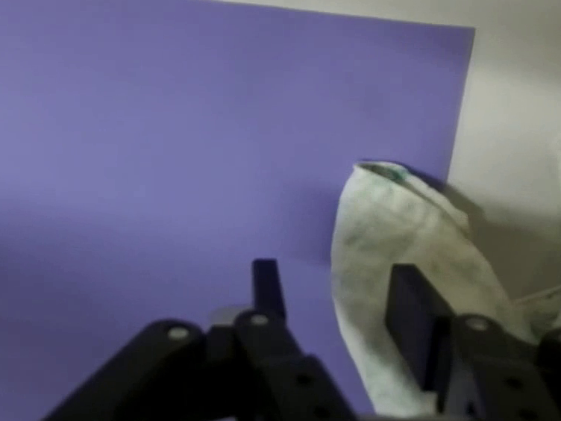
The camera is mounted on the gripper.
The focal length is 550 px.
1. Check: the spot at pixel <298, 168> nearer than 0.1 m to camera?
No
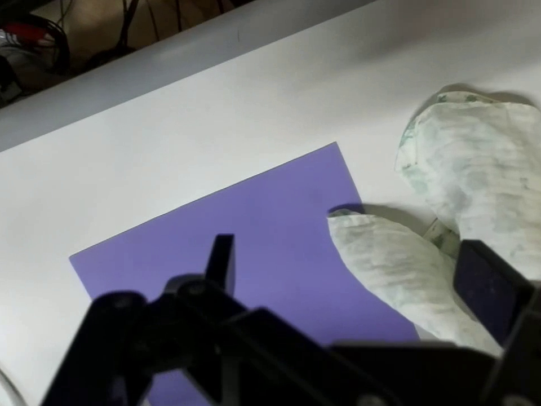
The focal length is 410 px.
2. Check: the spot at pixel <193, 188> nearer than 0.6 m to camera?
Yes
